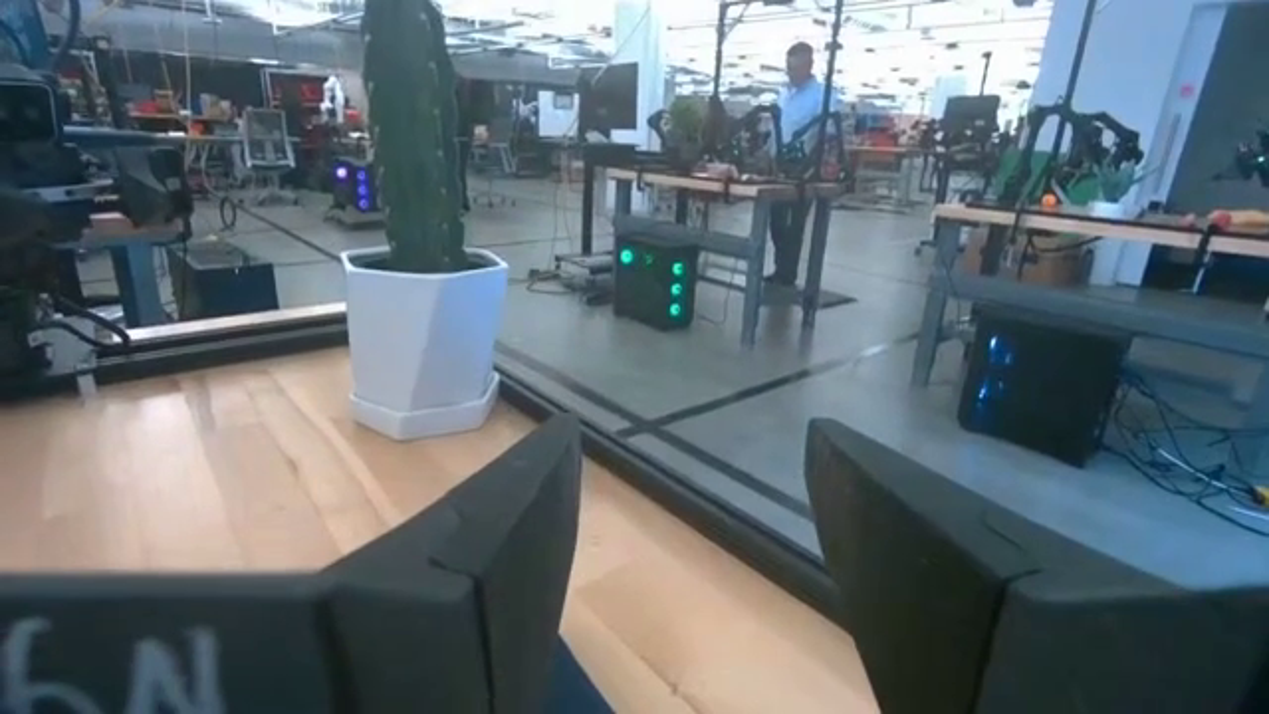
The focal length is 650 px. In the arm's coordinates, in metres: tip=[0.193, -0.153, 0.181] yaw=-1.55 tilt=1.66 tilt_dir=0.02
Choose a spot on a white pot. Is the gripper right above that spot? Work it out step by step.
White pot: at (425, 318)
Spot straight below the gripper: below the picture
Gap right in the picture: about -0.168 m
Gap up in the picture: about 0.390 m
Picture right, in the arm's axes = (cos(yaw), sin(yaw)) = (cos(-1.55), sin(-1.55)) = (0.021, -1.000)
Picture up, in the arm's axes = (-sin(yaw), cos(yaw)) = (1.000, 0.021)
Move = gap right * picture right + gap up * picture up = -0.168 * (0.021, -1.000) + 0.390 * (1.000, 0.021) = (0.386, 0.176) m
Goal = tip + move = (0.193, -0.153) + (0.386, 0.176) = (0.579, 0.023) m
Length of the move = sqrt(0.386^2 + 0.176^2) = 0.424 m
Lined up (within 0.02 m)? 0.424 >= 0.02, so no
